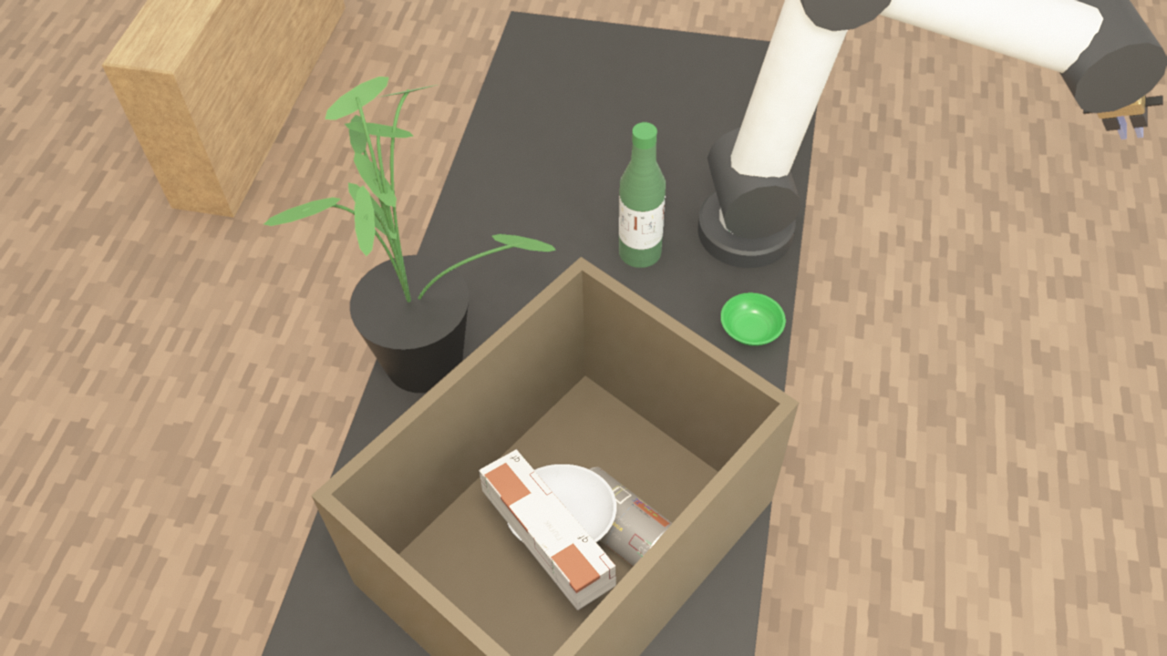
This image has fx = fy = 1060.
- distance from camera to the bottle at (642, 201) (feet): 5
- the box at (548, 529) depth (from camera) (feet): 4
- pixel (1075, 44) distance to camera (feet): 4
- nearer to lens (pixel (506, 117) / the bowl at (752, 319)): bowl at (752, 319)
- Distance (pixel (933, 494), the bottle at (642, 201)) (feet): 3
